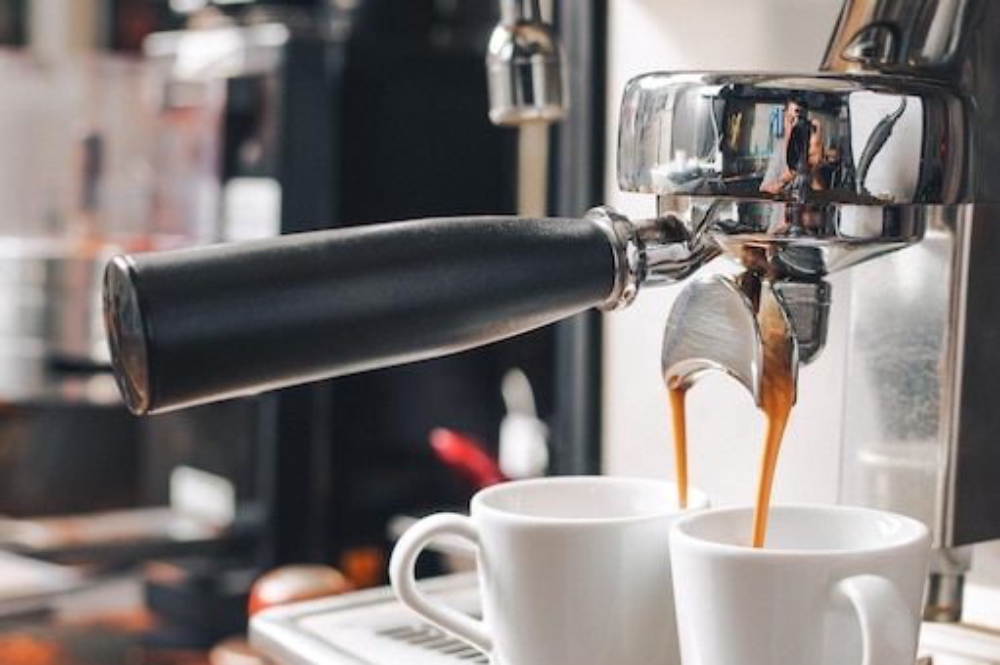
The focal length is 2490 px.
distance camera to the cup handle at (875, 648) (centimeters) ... 59.7
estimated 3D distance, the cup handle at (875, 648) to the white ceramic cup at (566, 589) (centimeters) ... 9.0
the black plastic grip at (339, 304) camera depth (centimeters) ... 57.7
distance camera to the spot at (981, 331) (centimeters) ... 69.9
